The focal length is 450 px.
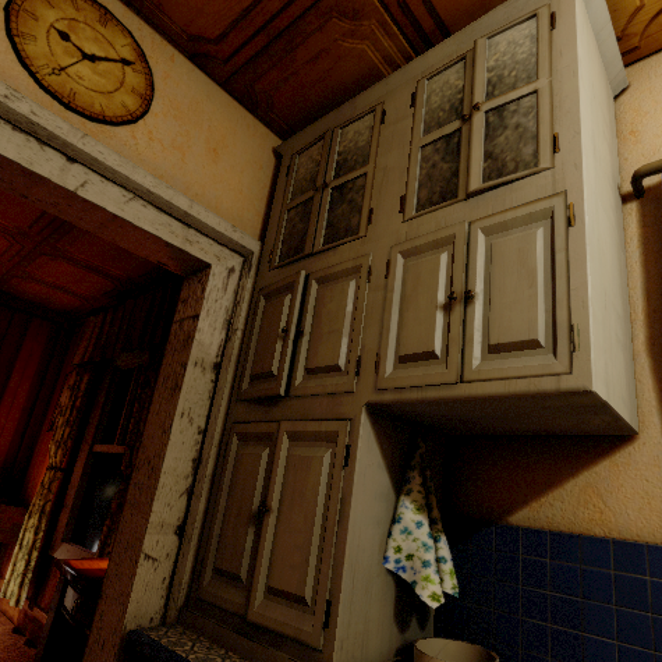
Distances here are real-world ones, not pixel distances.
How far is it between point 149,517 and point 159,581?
222 mm

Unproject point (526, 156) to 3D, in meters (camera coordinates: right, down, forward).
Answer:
(0.53, -0.47, 1.21)

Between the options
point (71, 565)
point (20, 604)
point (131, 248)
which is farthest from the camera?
point (20, 604)

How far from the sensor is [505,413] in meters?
1.15

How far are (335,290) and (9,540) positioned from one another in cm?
447

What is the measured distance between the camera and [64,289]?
465cm

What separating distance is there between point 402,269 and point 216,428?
932 millimetres

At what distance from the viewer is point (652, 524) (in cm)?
110

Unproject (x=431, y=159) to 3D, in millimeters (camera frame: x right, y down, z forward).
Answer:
(334, -557, 1476)

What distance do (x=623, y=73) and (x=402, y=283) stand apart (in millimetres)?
1151

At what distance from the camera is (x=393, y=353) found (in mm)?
1285

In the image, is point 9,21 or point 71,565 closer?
point 9,21

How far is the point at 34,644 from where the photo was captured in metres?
3.32

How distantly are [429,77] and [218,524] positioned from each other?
1.75 meters

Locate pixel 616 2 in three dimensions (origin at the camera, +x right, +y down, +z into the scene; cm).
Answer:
(95, -108, 147)

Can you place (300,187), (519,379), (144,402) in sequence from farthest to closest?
(144,402) → (300,187) → (519,379)

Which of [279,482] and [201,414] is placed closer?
[279,482]

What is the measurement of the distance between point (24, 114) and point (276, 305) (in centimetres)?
94

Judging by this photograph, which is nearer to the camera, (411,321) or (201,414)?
(411,321)

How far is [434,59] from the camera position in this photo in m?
1.63

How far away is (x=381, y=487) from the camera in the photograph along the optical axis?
4.23ft

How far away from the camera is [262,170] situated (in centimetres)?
217

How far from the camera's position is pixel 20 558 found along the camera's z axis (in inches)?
145
